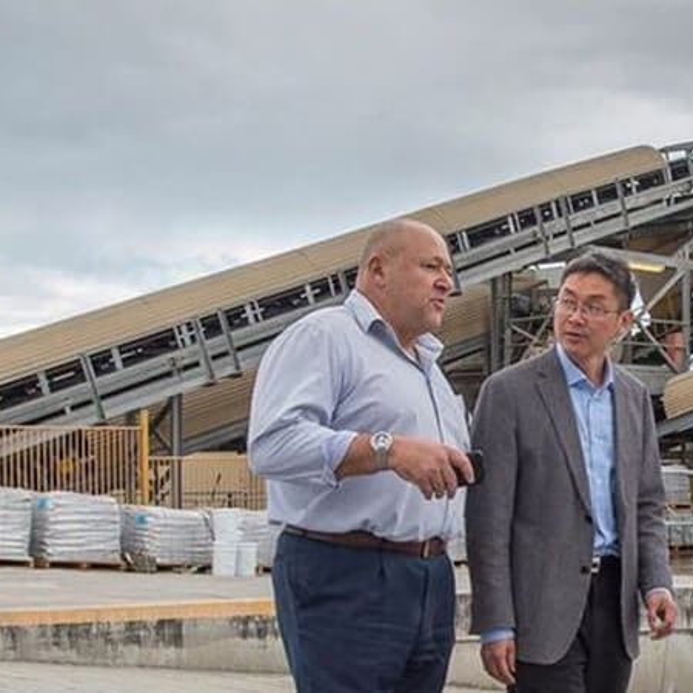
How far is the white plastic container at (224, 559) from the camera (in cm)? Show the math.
Edges: (224, 541), (224, 577)
True span ≈ 34.0 cm
Apparent span = 577 - 541 = 36 px
Focal length ≈ 1470 px
Depth = focal length · true span / apparent span = 1470 · 34.0 / 36 = 1388.3 cm
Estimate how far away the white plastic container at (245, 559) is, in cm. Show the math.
Edges: (247, 541), (246, 576)
True span ≈ 33.6 cm
Apparent span = √((247 - 246)² + (576 - 541)²) = 35 px
Depth = focal length · true span / apparent span = 1470 · 33.6 / 35 = 1411.2 cm
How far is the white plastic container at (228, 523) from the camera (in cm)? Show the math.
Edges: (226, 508), (226, 542)
True span ≈ 32.7 cm
Apparent span = 542 - 508 = 34 px
Depth = focal length · true span / apparent span = 1470 · 32.7 / 34 = 1413.8 cm
